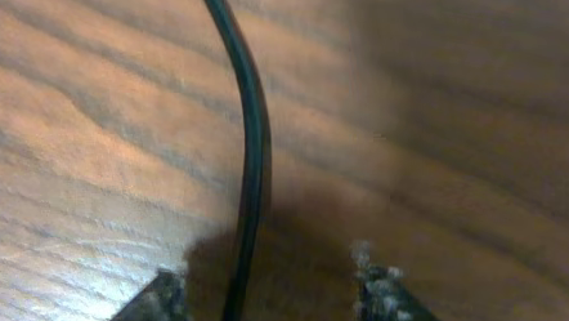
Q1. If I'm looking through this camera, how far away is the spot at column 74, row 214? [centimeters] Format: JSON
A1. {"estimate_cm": 10.7}

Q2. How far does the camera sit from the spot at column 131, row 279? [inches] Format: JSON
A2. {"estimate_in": 4.1}

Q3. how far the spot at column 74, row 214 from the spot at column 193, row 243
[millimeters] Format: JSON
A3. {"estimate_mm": 33}

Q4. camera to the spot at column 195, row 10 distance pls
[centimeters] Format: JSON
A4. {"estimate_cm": 11.7}

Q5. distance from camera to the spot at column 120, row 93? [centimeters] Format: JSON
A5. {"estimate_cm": 11.3}

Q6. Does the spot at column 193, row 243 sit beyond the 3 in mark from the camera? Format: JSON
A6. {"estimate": true}

